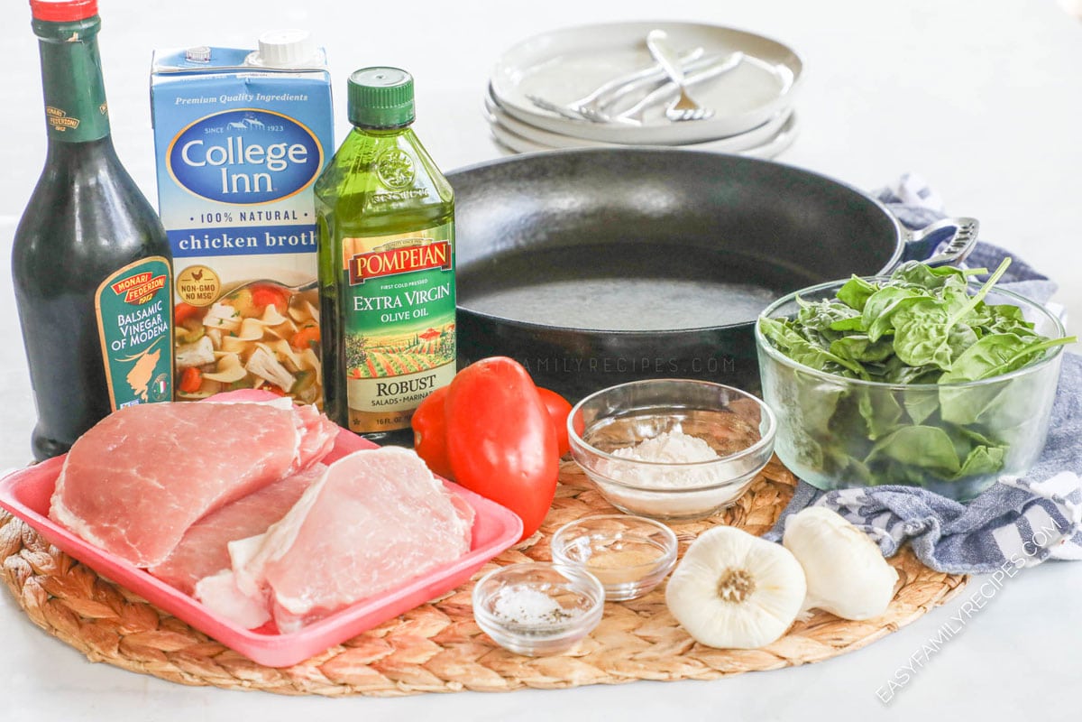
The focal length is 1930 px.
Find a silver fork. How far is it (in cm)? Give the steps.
Location: (608, 92)
Opposite edges: (543, 109), (703, 50)
Size in pixels = √((703 - 543)² + (109 - 50)²) = 171 px
Real size ≈ 12.7 cm
Distance from the camera = focal length × real size / size in pixels = 1930 × 12.7 / 171 = 143.3 cm
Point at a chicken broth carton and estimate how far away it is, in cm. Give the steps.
Location: (244, 210)
Opposite edges: (238, 50), (248, 385)
Size in pixels = √((248 - 238)² + (385 - 50)²) = 335 px
Real size ≈ 17.3 cm
Distance from the camera = focal length × real size / size in pixels = 1930 × 17.3 / 335 = 99.7 cm
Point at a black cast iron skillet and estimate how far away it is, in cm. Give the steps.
Location: (655, 256)
Opposite edges: (456, 278), (976, 231)
Size in pixels = √((976 - 456)² + (278 - 231)²) = 522 px
Real size ≈ 32.4 cm
Distance from the camera = focal length × real size / size in pixels = 1930 × 32.4 / 522 = 119.8 cm
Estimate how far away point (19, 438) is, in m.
1.081
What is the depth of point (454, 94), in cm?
160.9
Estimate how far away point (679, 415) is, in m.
1.032
